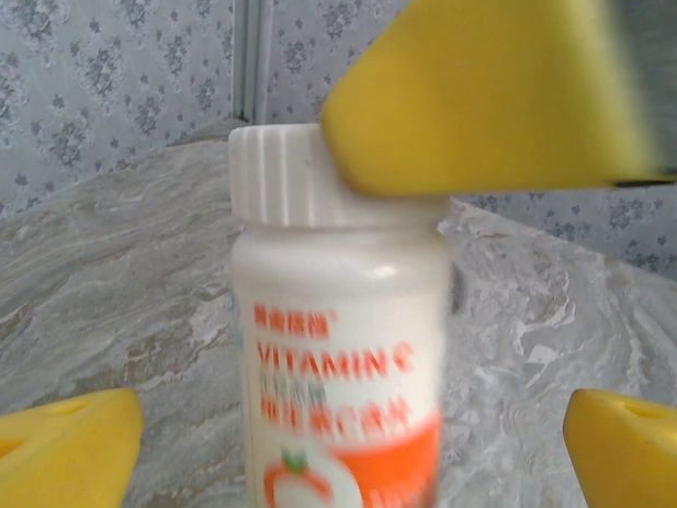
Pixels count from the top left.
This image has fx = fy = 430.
**Question:** Tell me the distance from the camera to the spot at pixel [384, 264]. Tell me briefly.
**Answer:** Looks like 6.7 cm.

**Question:** Tell me the distance from the camera to the spot at pixel [408, 235]. Tell me briefly.
**Answer:** Looks like 7.0 cm.

**Question:** Tell me the distance from the camera to the spot at pixel [545, 452]. Tell me briefly.
**Answer:** Looks like 30.9 cm.

**Question:** Tell me the distance from the camera to the spot at pixel [440, 203]. Tell me briefly.
**Answer:** Looks like 7.0 cm.

**Question:** Tell me the distance from the camera to the spot at pixel [538, 210]. Tell me briefly.
**Answer:** Looks like 61.9 cm.

